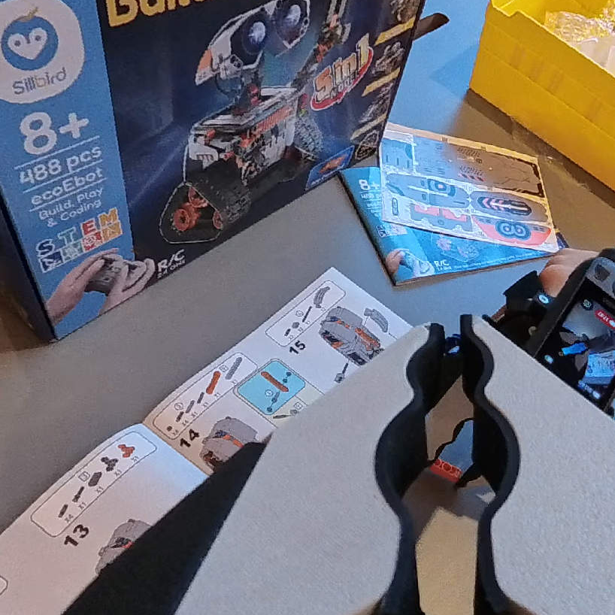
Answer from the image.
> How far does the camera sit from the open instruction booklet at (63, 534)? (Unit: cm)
Maybe 34.8 cm.
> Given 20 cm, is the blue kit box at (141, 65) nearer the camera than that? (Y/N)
N
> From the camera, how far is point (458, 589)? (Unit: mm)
The camera is 352 mm from point (458, 589).
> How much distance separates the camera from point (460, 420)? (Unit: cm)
The depth is 34.8 cm.
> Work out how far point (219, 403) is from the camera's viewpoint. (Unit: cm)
I'd estimate 40.6 cm.
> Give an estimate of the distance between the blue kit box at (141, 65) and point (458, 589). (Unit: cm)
About 33.2 cm apart.
